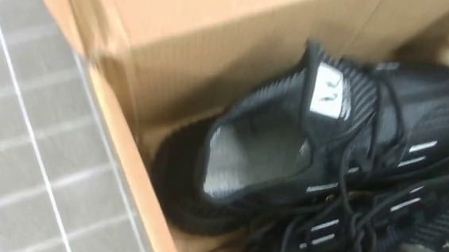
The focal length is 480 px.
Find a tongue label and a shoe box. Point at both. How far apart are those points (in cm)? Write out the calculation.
Tongue label: at (329, 85), depth ≈ 29.1 cm
Shoe box: at (173, 51), depth ≈ 27.7 cm
Gap in the image plane ≈ 9.3 cm
Depth gap = 29.1 - 27.7 = 1.4 cm
Distance = √(gap in the image plane² + depth gap²) = √(9.3² + 1.4²) = 9.4 cm
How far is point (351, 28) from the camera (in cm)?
33.7
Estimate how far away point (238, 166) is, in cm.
29.6
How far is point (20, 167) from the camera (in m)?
0.366
